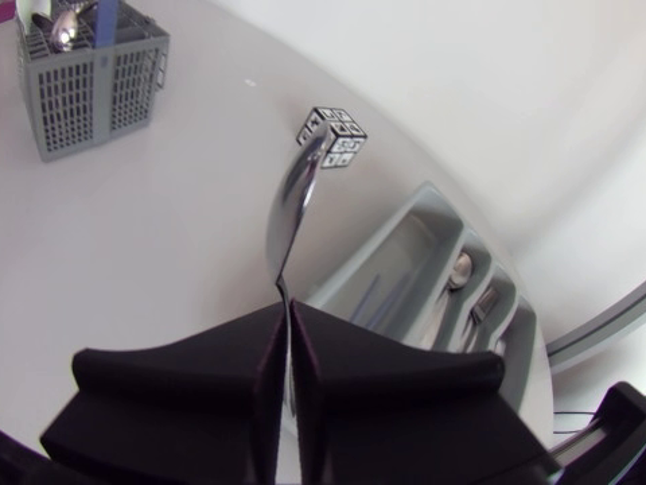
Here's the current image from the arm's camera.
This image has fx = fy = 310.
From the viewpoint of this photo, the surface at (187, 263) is 244 millimetres away.
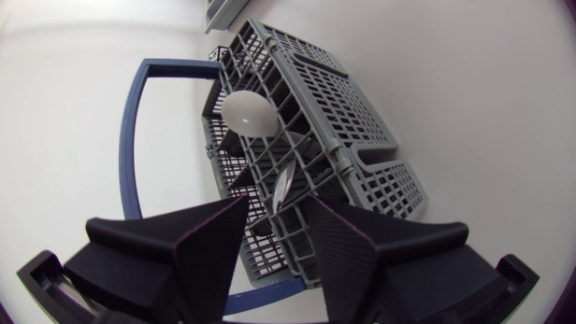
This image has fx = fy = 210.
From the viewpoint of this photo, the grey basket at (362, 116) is 169 millimetres away.
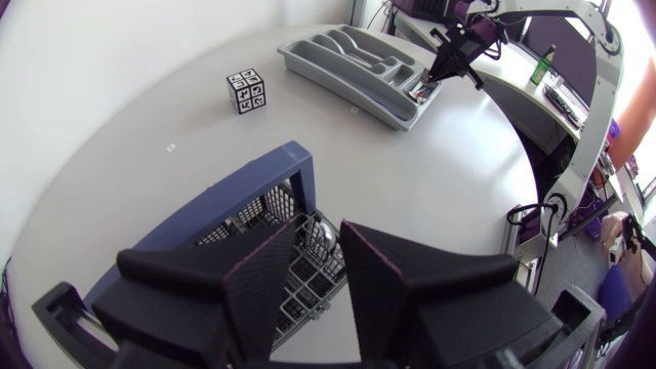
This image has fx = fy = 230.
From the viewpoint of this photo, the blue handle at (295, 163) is 126 millimetres away.
